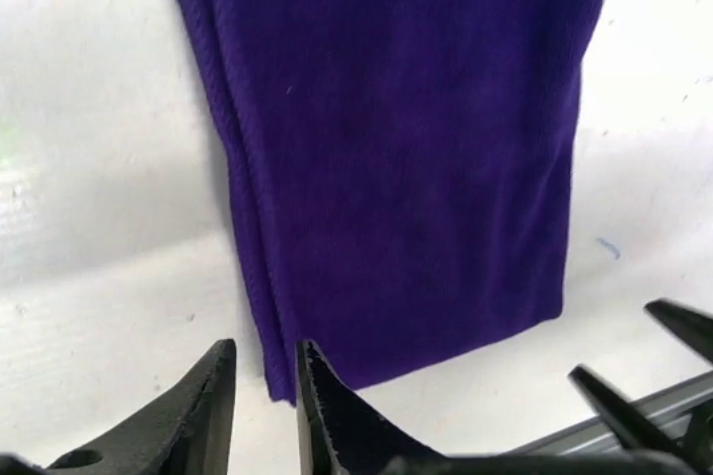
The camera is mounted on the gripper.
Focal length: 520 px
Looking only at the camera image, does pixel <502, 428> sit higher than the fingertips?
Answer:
no
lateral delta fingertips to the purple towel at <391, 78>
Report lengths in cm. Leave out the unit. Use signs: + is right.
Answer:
4.2
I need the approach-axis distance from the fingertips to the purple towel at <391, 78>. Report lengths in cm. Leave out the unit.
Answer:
8.6
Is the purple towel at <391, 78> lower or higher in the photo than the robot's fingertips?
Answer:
higher
